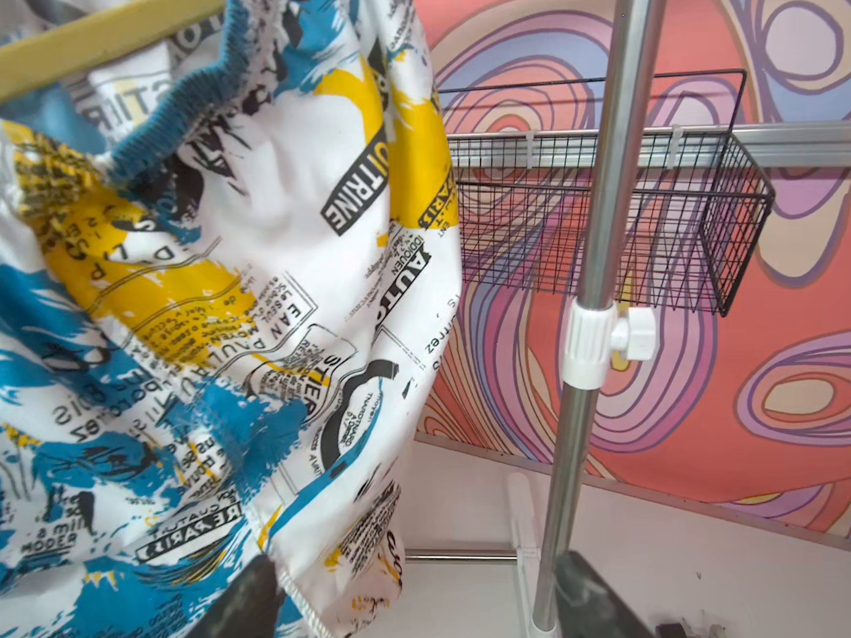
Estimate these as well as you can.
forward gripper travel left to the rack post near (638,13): 5.8 inches.
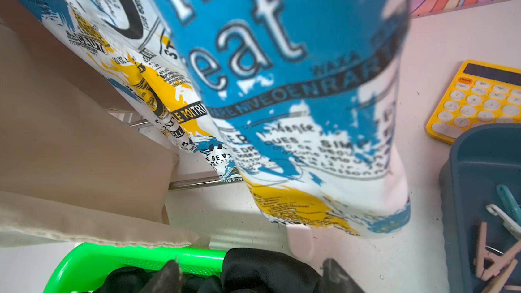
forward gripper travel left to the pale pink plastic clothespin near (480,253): 4.0 inches.
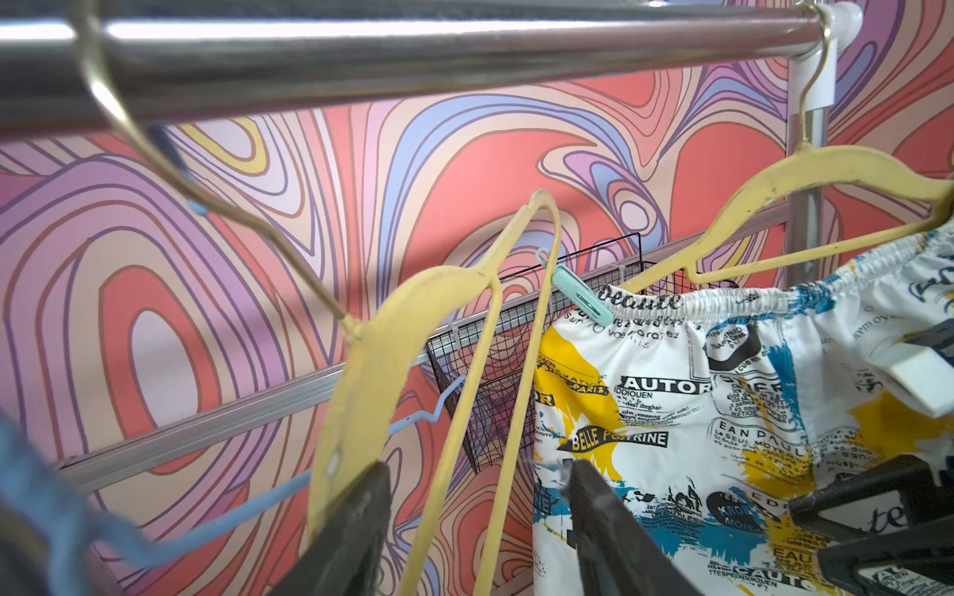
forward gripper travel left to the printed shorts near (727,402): 5.5 inches.
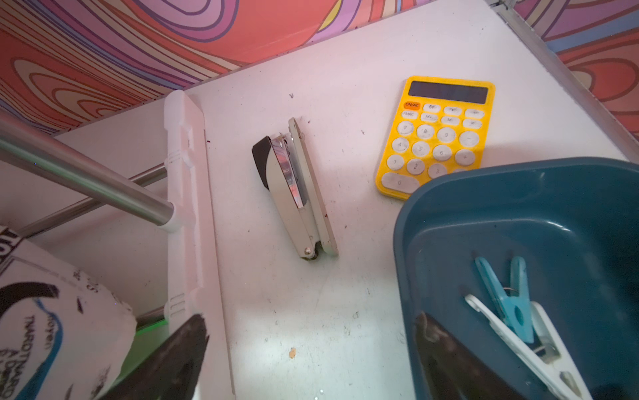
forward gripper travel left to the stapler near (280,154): 7.2 inches.
